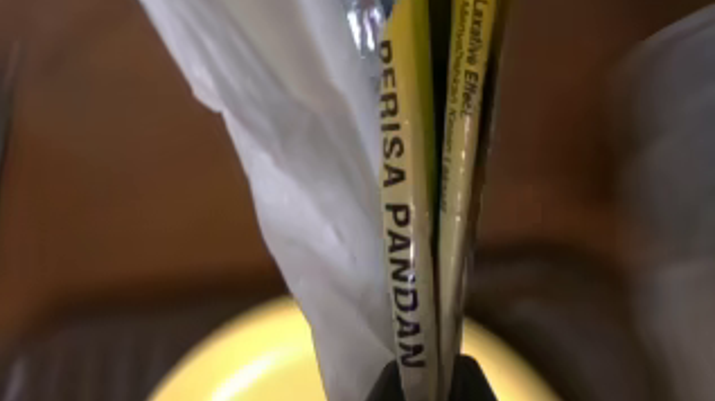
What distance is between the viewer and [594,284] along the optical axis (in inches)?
10.26

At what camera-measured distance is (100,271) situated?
0.351 metres

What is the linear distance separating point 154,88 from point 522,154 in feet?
0.625

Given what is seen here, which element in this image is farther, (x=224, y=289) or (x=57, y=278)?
(x=57, y=278)

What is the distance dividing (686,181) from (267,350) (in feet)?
0.554

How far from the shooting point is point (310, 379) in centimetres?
28.7

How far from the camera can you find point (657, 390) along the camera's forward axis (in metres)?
0.241

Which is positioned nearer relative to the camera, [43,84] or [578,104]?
[578,104]

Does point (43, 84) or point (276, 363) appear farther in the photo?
point (43, 84)

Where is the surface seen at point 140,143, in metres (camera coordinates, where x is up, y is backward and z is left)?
(0.028, -0.365, 0.104)

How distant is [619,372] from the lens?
24.8 cm

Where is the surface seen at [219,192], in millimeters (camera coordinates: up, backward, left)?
(4, -339, 61)

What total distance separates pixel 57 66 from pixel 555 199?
0.909ft

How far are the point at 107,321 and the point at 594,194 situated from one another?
21.6cm

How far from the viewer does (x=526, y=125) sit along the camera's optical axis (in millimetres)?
290

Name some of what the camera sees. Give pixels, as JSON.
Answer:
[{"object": "wrapper", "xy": [463, 91]}]

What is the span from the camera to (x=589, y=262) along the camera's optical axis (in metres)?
0.263

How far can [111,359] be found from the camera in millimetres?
329
